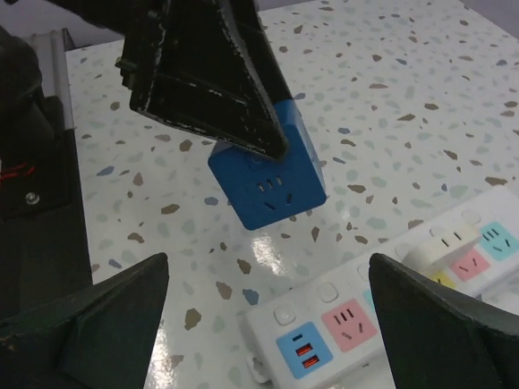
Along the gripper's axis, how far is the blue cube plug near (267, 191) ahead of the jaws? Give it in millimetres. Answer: Something like 73 millimeters.
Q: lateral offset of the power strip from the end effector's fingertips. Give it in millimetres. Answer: About 36 millimeters right, I think.
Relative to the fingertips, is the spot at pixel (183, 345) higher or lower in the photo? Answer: The spot at pixel (183, 345) is lower in the photo.
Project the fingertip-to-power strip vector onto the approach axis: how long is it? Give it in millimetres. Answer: Looks like 26 millimeters.
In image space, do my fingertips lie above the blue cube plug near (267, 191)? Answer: No.
